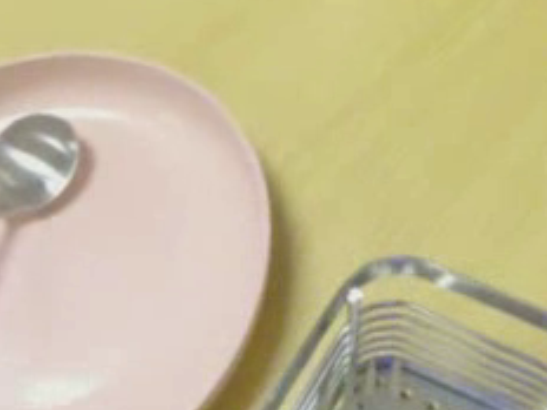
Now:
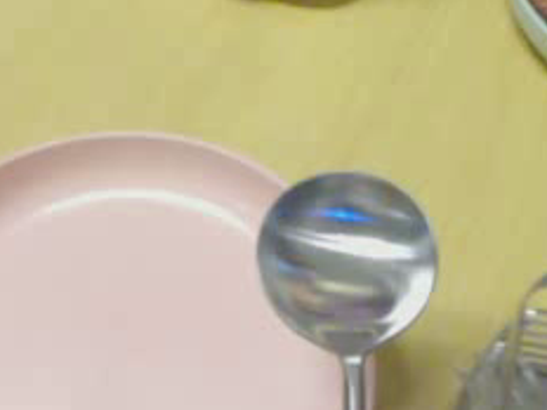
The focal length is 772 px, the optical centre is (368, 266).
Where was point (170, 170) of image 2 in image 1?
[148, 99]
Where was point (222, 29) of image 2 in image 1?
out of view
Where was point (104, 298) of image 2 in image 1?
[46, 216]
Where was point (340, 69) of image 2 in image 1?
[364, 38]
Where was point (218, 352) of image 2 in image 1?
[123, 289]
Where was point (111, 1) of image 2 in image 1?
out of view
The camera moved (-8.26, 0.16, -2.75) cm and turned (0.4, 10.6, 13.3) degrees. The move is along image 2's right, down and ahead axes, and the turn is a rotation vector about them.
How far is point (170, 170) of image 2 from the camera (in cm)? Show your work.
Same point in image 1: (148, 99)
Lens distortion: too large to triangulate
Depth ≈ 32.1 cm
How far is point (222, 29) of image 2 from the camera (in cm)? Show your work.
Same point in image 1: out of view, so can't triangulate
Depth ≈ 39.0 cm
